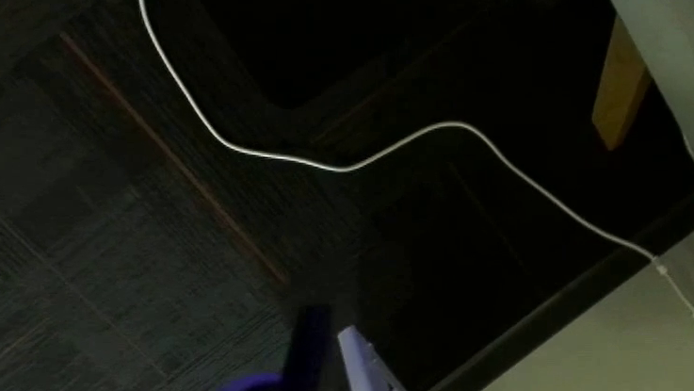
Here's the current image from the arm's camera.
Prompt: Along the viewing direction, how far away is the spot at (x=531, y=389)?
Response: It's roughly 135.0cm from the lens.

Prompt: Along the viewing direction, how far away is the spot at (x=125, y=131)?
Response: It's roughly 132.0cm from the lens.

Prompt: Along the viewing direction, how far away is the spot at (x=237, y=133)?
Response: It's roughly 134.0cm from the lens.

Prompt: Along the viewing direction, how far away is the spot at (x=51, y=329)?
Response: It's roughly 140.2cm from the lens.

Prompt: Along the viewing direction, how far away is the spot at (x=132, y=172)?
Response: It's roughly 134.0cm from the lens.

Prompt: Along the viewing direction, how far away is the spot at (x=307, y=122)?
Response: It's roughly 134.8cm from the lens.

